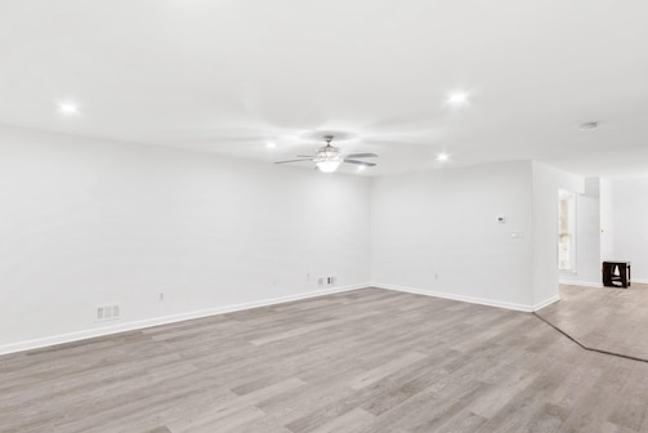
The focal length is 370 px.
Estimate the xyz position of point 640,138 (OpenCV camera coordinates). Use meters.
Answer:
(4.05, -1.01, 5.20)

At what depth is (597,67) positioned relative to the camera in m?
2.86

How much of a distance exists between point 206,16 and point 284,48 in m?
0.55

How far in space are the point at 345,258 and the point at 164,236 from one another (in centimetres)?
416

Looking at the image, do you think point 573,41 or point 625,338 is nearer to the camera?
point 573,41

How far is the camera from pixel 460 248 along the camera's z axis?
298 inches

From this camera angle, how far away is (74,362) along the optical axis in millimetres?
3752

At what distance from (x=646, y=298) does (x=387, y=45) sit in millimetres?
8836

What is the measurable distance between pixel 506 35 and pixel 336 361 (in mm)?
3329

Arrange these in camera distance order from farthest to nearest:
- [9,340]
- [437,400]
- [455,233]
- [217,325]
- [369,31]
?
[455,233] → [217,325] → [9,340] → [437,400] → [369,31]

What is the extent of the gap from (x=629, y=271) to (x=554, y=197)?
4022 millimetres

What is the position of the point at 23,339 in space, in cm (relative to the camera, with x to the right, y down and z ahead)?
(-361, 148, 408)

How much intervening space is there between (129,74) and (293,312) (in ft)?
14.8

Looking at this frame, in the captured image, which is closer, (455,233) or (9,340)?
(9,340)

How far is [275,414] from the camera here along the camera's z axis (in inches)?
114

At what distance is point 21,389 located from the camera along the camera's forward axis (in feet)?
10.2

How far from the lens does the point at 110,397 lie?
3.05m

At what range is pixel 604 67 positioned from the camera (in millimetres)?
2865

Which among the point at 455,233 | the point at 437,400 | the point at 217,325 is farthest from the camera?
the point at 455,233

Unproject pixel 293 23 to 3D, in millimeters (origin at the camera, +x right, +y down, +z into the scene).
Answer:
(-187, -1104, 2109)

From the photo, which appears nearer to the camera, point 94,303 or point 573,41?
point 573,41

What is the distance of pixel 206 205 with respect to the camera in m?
5.87

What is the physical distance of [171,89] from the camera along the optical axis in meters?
3.07
